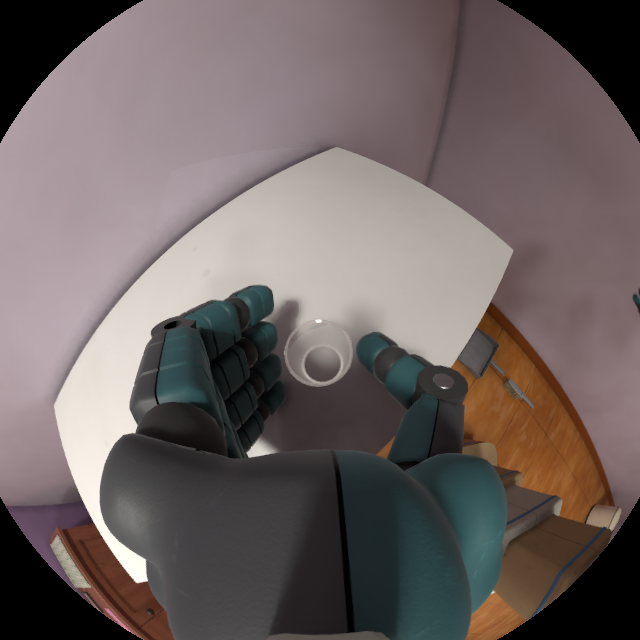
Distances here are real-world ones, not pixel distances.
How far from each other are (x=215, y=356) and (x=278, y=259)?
0.619ft

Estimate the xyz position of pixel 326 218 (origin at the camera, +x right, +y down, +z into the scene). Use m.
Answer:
(0.009, -0.144, 0.290)

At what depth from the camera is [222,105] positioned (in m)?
0.191

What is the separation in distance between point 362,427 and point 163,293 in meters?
0.315

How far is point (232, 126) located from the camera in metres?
0.232

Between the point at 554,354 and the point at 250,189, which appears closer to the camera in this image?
the point at 250,189

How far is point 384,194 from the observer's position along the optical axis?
30.7 centimetres

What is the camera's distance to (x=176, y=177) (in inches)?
9.31

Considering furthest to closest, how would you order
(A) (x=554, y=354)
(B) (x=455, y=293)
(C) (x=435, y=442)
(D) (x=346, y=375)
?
(A) (x=554, y=354), (B) (x=455, y=293), (D) (x=346, y=375), (C) (x=435, y=442)

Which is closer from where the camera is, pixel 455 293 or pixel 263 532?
pixel 263 532

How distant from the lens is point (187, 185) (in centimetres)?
26.1

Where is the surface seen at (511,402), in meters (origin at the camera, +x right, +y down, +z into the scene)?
(1.107, 0.477, 0.869)

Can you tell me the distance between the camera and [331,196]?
12.22 inches

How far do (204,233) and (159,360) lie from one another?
0.318 meters

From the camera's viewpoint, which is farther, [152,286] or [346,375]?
[152,286]

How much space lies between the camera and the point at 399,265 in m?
0.252

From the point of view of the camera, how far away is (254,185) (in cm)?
35.5

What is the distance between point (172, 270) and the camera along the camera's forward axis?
0.282 meters

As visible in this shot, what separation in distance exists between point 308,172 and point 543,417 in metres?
1.764

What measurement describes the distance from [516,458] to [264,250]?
1.583 m

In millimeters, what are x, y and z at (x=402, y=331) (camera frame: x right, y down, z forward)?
(87, 12, 220)

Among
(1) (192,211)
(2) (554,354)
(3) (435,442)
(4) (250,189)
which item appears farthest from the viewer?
(2) (554,354)

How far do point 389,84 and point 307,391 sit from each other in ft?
2.291
